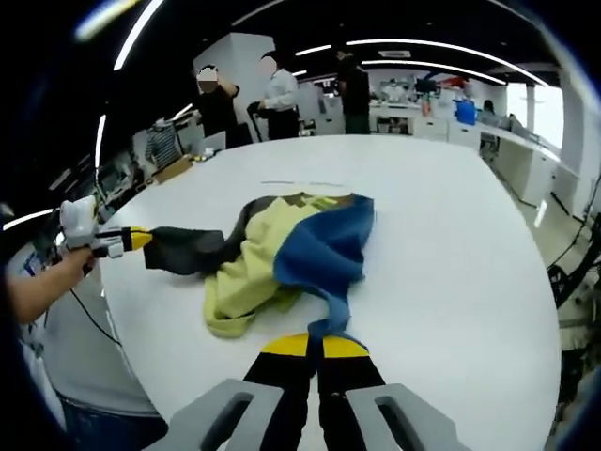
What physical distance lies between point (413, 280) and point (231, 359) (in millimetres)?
252

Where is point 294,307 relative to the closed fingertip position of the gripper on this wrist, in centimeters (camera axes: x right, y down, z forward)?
(-3.1, 2.9, 11.5)

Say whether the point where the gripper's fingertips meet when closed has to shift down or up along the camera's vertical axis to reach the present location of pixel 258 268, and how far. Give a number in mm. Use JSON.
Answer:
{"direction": "up", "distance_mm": 23}

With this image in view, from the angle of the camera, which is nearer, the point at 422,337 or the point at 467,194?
the point at 422,337

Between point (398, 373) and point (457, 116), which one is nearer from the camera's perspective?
point (398, 373)

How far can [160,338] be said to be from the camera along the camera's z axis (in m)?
0.22

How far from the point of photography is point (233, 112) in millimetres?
1543

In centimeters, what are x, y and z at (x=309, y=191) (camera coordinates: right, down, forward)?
(-0.2, -12.2, 47.7)

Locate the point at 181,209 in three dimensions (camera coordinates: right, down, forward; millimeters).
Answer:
(-453, -113, 590)

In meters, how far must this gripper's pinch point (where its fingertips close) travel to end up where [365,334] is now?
0.10

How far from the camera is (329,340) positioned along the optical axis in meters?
0.10

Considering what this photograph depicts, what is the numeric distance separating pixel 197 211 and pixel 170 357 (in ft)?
1.47

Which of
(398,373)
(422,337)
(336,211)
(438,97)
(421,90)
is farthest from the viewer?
(421,90)

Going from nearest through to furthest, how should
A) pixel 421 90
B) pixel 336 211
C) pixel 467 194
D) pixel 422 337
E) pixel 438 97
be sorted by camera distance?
pixel 422 337
pixel 336 211
pixel 467 194
pixel 438 97
pixel 421 90

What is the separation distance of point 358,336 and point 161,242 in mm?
349

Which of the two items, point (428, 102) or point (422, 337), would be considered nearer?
point (422, 337)

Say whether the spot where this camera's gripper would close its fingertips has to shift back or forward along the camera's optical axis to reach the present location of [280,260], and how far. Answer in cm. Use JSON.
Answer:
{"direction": "forward", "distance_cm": 6.6}

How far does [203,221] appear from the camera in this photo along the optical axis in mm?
476

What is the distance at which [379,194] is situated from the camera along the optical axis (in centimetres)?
40.6

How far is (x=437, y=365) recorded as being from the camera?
0.15m

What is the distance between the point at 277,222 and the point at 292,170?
1.287ft

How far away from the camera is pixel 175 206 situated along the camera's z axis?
636 mm

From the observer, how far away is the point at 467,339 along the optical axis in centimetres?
15.4

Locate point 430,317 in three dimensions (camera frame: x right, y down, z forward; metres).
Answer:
(0.142, 0.090, 0.192)

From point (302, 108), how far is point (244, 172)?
6.632 ft

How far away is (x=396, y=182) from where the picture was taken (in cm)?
43.9

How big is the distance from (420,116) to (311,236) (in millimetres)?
2276
